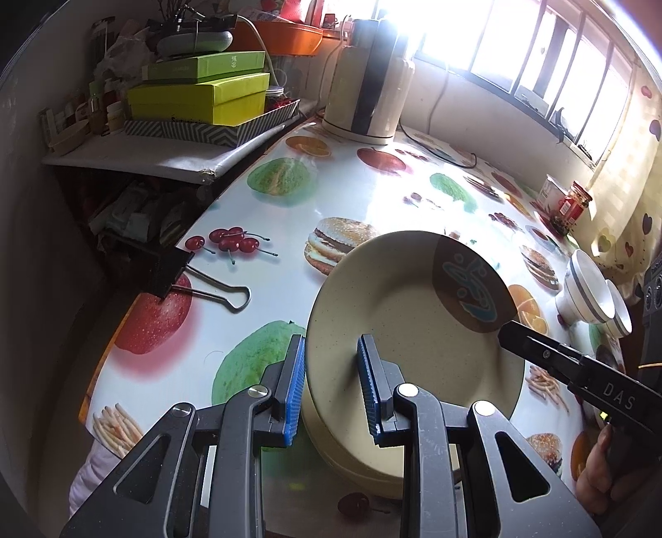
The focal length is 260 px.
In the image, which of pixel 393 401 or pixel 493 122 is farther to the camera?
pixel 493 122

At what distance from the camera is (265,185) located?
271 mm

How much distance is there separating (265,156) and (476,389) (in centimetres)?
35.6

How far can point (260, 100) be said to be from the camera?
373 mm

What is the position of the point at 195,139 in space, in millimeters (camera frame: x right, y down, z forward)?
(-219, -226, 329)

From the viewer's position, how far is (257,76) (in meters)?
0.321

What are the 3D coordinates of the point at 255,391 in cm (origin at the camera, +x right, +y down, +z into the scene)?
(-2.5, 3.8, 7.7)

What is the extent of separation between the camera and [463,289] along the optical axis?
0.151 m

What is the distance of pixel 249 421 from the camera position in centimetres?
6.4

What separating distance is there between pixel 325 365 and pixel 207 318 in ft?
0.339

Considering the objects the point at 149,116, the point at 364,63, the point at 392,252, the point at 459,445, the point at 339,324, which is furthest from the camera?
the point at 149,116

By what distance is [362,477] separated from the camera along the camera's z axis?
4.12 inches

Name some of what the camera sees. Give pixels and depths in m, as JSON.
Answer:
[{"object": "electric kettle", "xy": [368, 74], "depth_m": 0.268}]

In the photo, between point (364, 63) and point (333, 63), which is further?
point (333, 63)

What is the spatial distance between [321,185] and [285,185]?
0.042m

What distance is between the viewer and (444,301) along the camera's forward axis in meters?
0.149

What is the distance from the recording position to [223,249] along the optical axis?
20.7cm

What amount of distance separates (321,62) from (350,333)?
2.297ft
